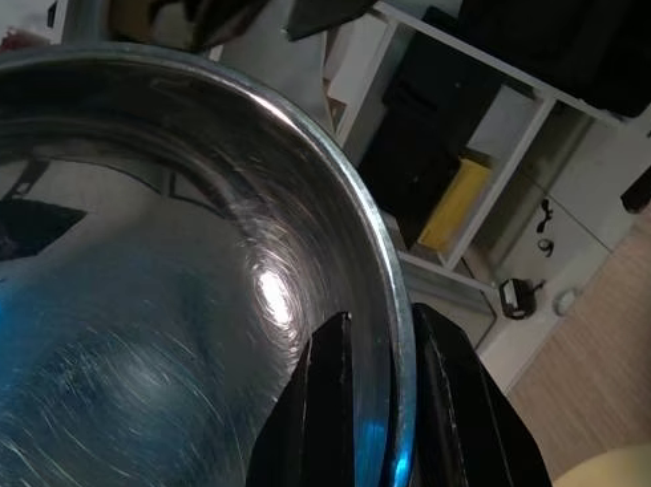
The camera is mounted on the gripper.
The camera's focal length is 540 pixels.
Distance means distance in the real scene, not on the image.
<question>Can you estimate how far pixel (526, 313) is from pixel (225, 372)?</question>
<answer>Approx. 125.1 cm</answer>
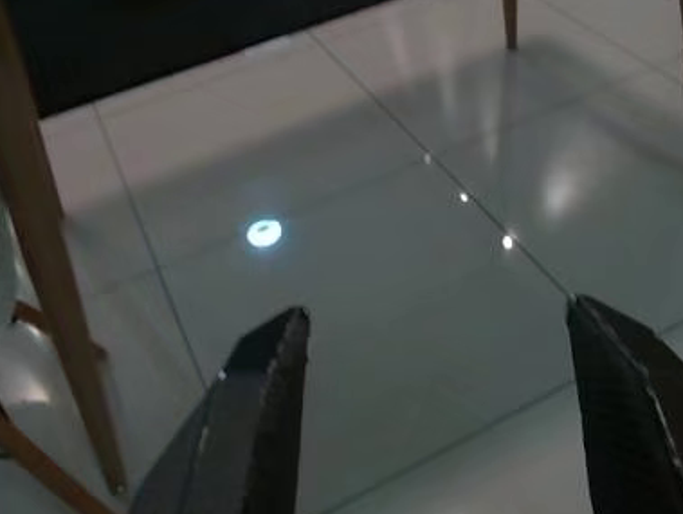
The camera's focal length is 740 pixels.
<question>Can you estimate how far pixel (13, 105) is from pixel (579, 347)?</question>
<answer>Approx. 64.3 cm</answer>
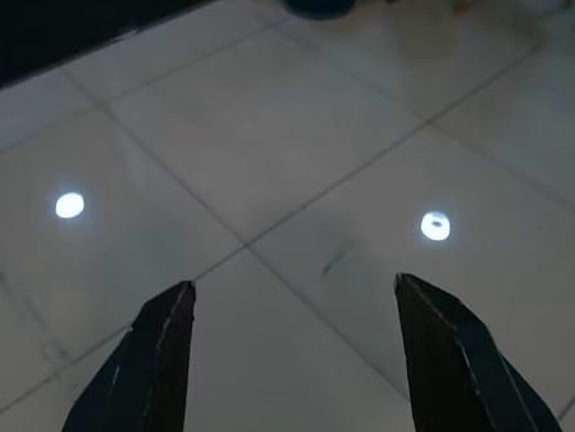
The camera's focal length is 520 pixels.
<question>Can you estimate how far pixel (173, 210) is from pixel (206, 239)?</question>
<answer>Approx. 10.0 cm</answer>
